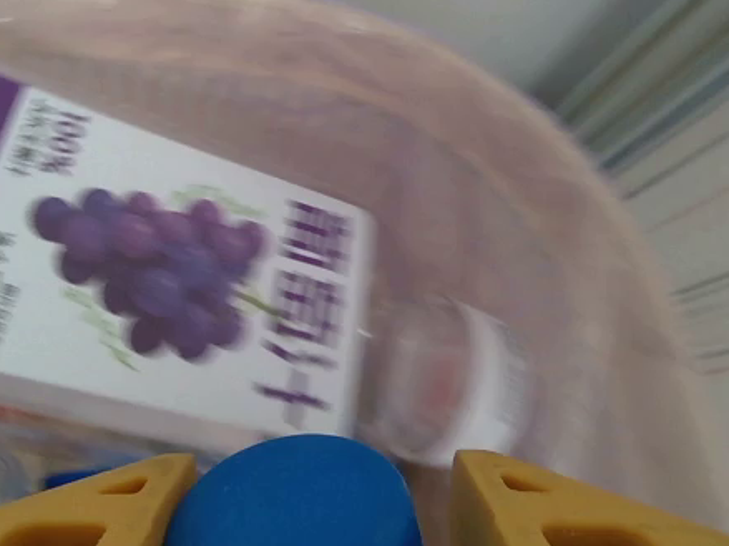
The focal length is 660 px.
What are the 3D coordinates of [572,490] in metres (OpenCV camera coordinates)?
(0.025, 0.026, 0.081)

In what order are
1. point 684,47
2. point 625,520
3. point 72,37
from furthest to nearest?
point 684,47 → point 72,37 → point 625,520

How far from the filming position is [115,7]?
132 millimetres

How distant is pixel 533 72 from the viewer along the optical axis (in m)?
0.511

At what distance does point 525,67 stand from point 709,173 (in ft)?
0.602

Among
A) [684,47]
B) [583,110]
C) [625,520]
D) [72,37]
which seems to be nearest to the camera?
[625,520]

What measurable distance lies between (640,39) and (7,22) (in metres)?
0.362

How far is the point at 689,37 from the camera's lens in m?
0.379

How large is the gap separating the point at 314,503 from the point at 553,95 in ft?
1.615

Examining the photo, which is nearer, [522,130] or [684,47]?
[522,130]

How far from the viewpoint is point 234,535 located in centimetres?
7.3

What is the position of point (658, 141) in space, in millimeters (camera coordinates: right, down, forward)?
(179, -80, 408)

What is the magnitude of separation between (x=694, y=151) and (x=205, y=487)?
37.4cm

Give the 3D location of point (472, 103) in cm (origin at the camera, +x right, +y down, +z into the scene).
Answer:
(2.4, -3.8, 14.7)

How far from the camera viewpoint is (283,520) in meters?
0.074

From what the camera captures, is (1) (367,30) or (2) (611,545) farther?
(1) (367,30)

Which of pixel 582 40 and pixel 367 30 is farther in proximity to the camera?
pixel 582 40

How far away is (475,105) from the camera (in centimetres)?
14.7

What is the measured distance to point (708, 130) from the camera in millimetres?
369

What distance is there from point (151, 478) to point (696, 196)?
1.210 feet

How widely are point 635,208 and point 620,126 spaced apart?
5.6 cm

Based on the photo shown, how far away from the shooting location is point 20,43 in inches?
5.35

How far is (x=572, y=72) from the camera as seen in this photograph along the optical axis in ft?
1.611
